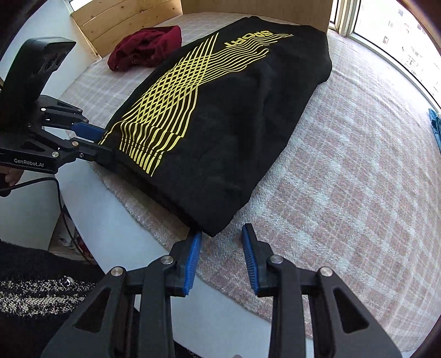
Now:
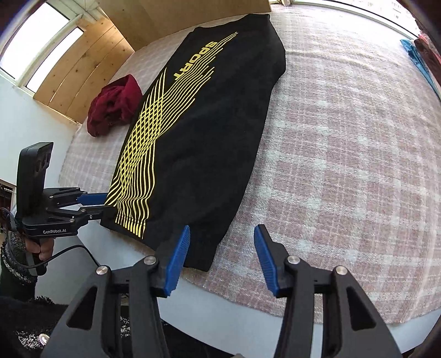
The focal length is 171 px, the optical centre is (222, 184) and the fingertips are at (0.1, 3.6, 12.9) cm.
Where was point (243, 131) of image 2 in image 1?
[280, 113]
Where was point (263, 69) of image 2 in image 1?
[312, 70]
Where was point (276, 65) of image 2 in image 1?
[324, 73]
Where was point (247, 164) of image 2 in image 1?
[279, 143]
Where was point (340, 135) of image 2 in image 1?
[358, 151]
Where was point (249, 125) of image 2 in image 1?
[288, 111]
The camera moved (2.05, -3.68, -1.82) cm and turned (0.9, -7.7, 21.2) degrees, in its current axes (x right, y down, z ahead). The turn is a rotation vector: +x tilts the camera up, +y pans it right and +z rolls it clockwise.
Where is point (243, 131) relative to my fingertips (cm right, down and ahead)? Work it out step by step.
Match in image 1: (280, 113)
Lens distortion: too large to triangulate
Depth ≈ 16.4 cm
Right of the camera ≈ 2.1 cm
Down from the camera ≈ -5.3 cm
From the fingertips = (right, down, depth) − fingertips = (2.1, -5.3, 16.4) − (0.1, 3.6, 12.9) = (2.0, -8.9, 3.5) cm
Between the fingers? no
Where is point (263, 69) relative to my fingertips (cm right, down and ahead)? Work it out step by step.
Match in image 1: (312, 70)
Lens distortion: too large to triangulate
Depth ≈ 17.0 cm
Right of the camera ≈ 5.0 cm
Down from the camera ≈ -14.1 cm
From the fingertips = (right, down, depth) − fingertips = (5.0, -14.1, 17.0) − (0.1, 3.6, 12.9) = (4.9, -17.7, 4.1) cm
Between the fingers? no
